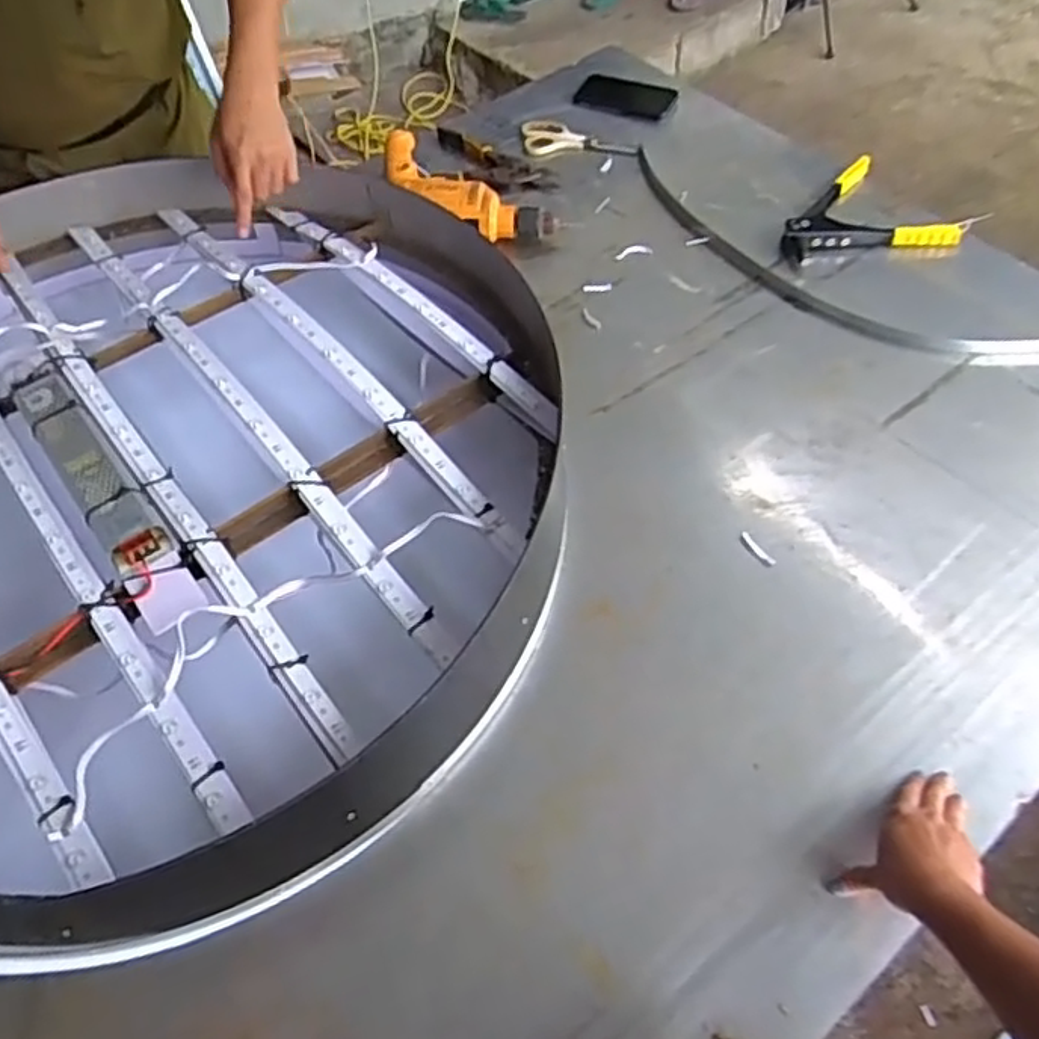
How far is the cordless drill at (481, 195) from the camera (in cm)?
126.3
